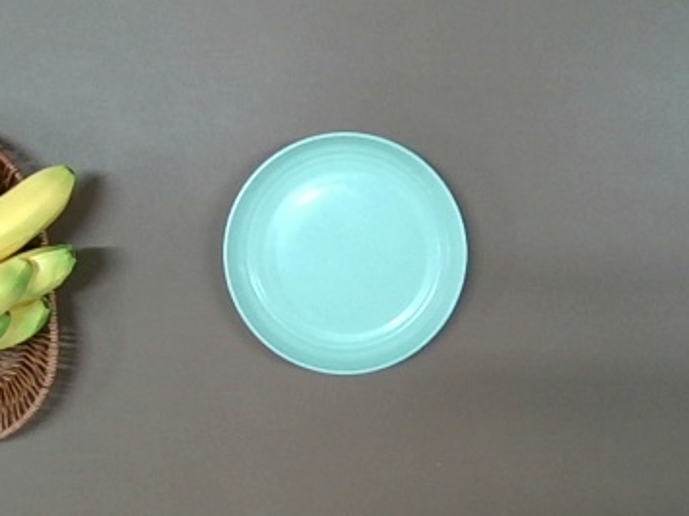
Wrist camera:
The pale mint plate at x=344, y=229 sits sixty-three centimetres from the camera.
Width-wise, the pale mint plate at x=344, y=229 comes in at twenty centimetres.
